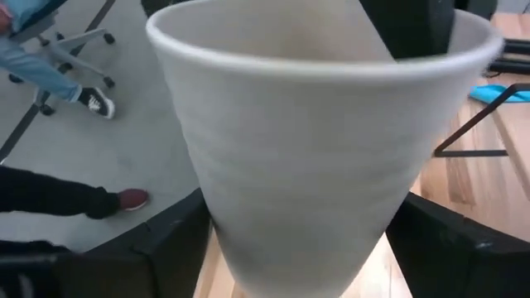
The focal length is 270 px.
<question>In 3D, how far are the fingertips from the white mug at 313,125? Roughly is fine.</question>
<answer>Approximately 3 inches</answer>
